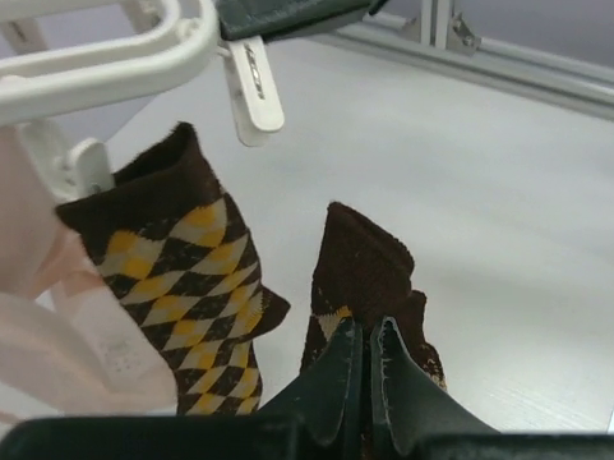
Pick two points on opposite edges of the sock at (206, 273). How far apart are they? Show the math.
Real size ≈ 6.9 cm
Edge pixels: (133, 318), (253, 245)
Size in pixels = √((253 - 133)² + (318 - 245)²) = 140 px
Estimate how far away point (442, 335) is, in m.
0.508
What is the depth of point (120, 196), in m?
0.192
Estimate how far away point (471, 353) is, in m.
0.496
